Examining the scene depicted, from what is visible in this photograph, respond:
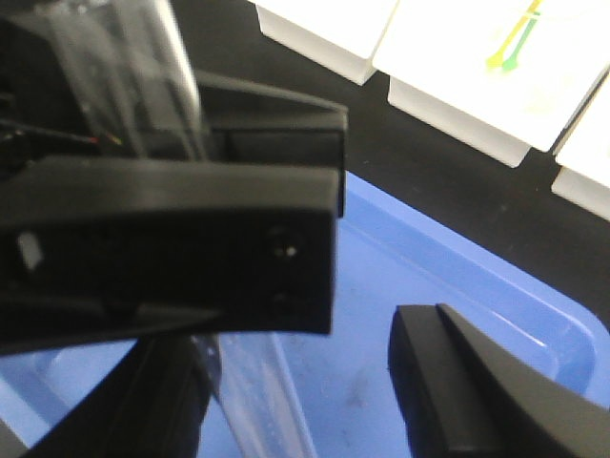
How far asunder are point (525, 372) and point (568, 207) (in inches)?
14.90

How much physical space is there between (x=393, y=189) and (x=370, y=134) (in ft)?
0.215

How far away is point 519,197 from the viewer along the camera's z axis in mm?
410

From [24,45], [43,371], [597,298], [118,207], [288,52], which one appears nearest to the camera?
[118,207]

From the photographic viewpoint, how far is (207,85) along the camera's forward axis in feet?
0.351

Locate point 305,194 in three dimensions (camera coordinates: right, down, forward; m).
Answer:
(0.000, -0.003, 0.069)

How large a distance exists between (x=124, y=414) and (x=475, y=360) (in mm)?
61

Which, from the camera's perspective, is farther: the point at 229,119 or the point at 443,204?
the point at 443,204

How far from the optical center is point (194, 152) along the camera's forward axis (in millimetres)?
95

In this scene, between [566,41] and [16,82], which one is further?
[566,41]

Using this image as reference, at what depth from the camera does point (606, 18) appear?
1.209 feet

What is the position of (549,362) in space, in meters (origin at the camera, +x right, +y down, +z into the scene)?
(0.163, 0.097, 0.317)

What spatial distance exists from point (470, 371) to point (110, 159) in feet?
0.239

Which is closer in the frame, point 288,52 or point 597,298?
point 597,298

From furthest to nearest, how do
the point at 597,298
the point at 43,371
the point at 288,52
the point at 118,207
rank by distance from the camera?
the point at 288,52
the point at 597,298
the point at 43,371
the point at 118,207

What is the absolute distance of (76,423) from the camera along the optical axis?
76mm

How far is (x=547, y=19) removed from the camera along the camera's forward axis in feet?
1.231

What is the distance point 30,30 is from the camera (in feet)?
0.287

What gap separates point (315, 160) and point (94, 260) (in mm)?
57

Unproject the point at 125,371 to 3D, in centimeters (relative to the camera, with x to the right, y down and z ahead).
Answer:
(-3.3, 2.9, 8.8)

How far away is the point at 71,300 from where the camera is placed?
0.246 ft

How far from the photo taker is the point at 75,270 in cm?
7.2

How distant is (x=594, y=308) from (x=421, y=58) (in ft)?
0.792
